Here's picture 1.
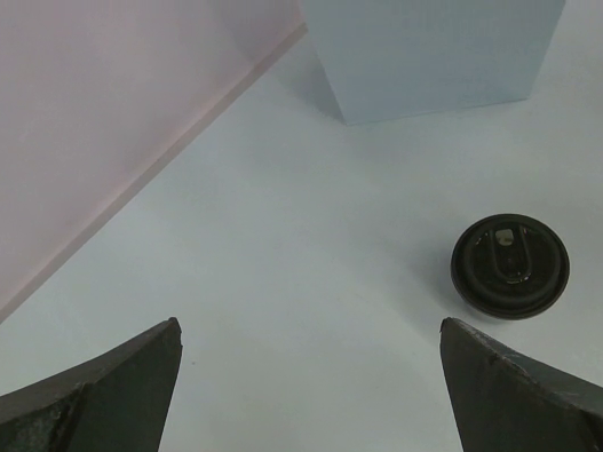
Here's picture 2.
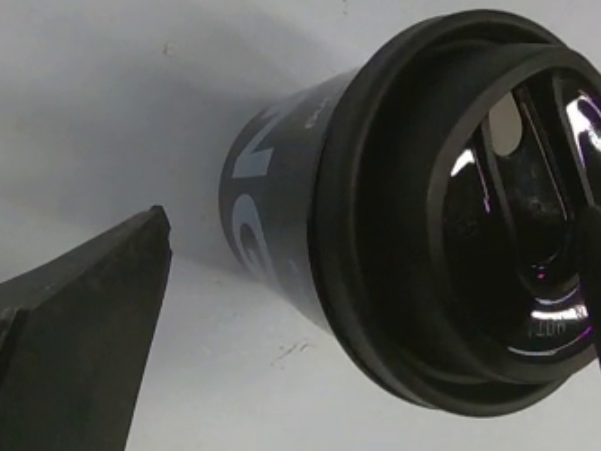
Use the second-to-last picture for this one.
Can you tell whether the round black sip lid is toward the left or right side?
right
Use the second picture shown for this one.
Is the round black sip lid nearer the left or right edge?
right
